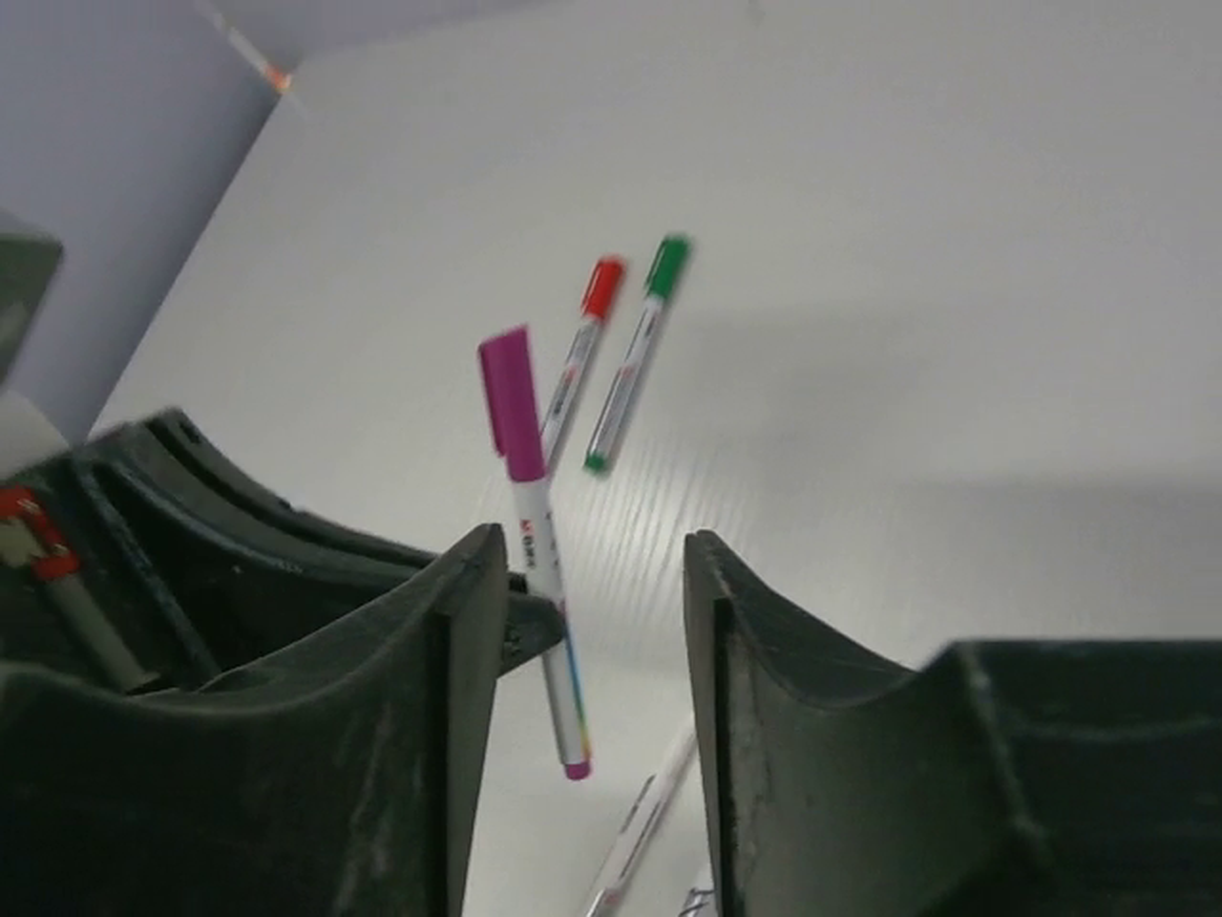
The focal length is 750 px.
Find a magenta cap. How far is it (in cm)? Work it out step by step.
Position in the image: (506, 352)
Edges: (502, 335), (522, 483)
Size in pixels = sqrt((522 - 502)^2 + (483 - 335)^2) = 149 px
Real size: about 4.0 cm
Distance = focal length * real size / size in pixels = 750 * 4.0 / 149 = 20.1 cm
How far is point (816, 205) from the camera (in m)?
0.391
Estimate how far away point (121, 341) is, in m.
0.662
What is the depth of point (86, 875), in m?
0.037
